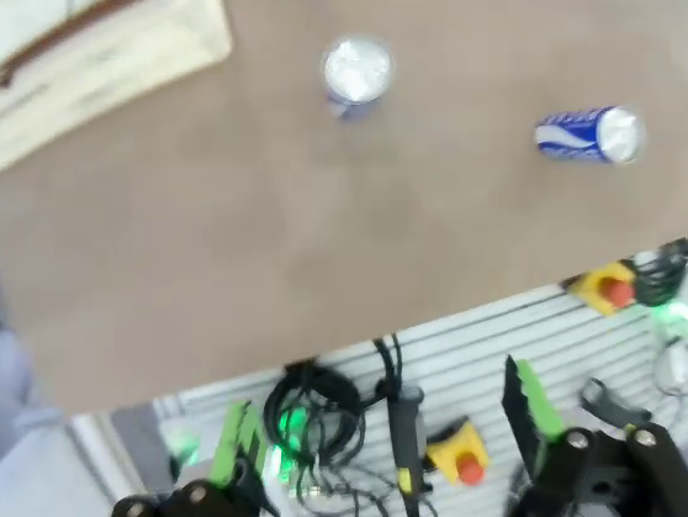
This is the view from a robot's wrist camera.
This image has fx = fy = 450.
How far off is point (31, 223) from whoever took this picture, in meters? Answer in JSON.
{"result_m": 0.454}
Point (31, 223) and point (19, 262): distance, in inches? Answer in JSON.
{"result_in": 2.2}
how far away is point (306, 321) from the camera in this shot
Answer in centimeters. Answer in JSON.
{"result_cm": 48.2}
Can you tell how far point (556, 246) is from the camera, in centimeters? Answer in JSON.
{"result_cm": 47.1}
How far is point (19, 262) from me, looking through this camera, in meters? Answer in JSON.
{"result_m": 0.462}
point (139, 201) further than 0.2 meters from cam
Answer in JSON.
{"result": true}
